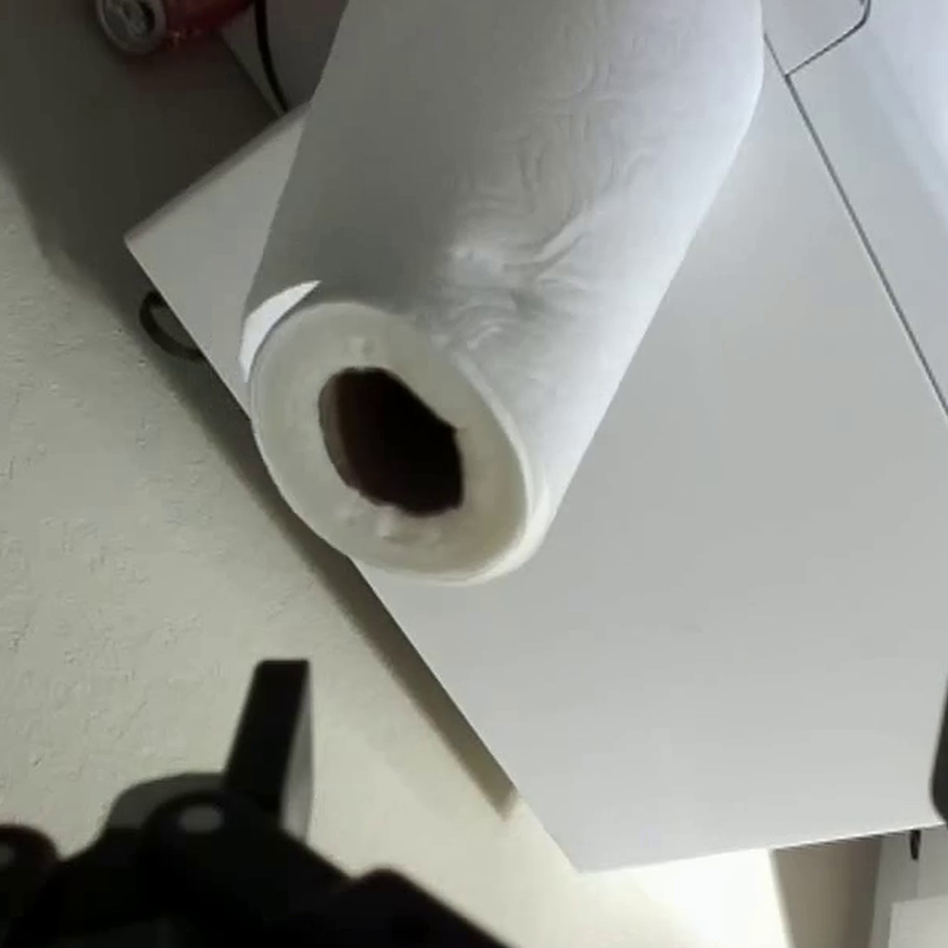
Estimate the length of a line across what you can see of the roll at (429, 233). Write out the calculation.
Real span ≈ 11.4 cm
Opposite edges: (287, 180), (654, 318)
Apparent span = sqrt((654 - 287)^2 + (318 - 180)^2) = 392 px
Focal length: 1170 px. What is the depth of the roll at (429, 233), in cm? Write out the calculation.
Depth = focal length * real span / apparent span = 1170 * 11.4 / 392 = 34.0 cm
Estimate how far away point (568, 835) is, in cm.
80.3
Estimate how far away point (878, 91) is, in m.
0.480
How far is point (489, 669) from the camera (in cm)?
74.3
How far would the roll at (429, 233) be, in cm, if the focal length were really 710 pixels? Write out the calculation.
Depth = focal length * real span / apparent span = 710 * 11.4 / 392 = 20.6 cm
